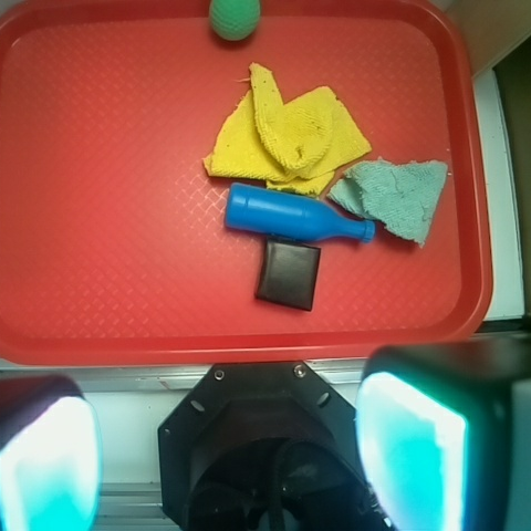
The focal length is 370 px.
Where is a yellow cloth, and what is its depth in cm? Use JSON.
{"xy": [291, 146], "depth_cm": 27.6}
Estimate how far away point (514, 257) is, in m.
0.297
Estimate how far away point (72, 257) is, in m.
0.286
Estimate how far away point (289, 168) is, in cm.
26.6
